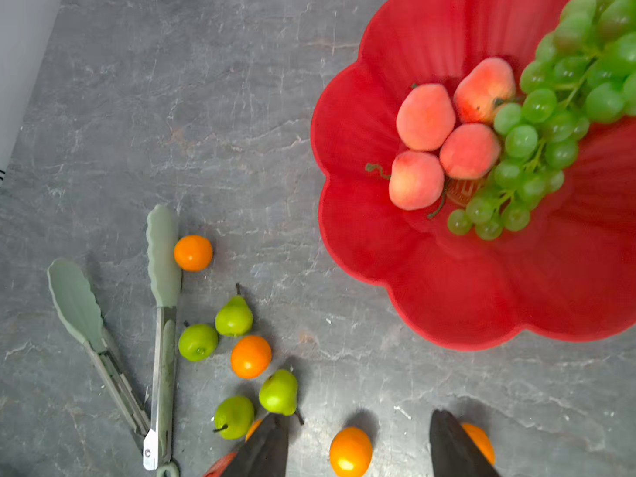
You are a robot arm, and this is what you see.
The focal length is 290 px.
If this photo were printed and then turned round through a full circle, which side would the peach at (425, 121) be on, left or right?
Right.
If a tag for the gripper must sit beside it facing the peach, should it go on the gripper's right or left side?
Right.
If rows were numbered upward starting from the bottom edge, which of the scattered fruit at (350, 452) or the peach would be in a higher-numbered row?
The peach.
If pixel rows were numbered from the bottom of the photo upward, which of the peach or the scattered fruit at (350, 452) would sit on a lower-numbered row?
The scattered fruit.
